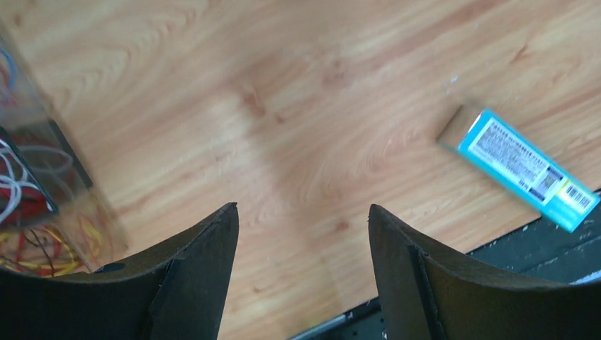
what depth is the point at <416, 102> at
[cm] Close to 32.2 cm.
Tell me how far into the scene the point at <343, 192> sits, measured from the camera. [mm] Roughly 344 mm.
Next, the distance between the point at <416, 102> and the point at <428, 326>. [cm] approx 28.4 cm
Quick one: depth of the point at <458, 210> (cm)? It's about 36.7 cm away.
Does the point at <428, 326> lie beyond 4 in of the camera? no
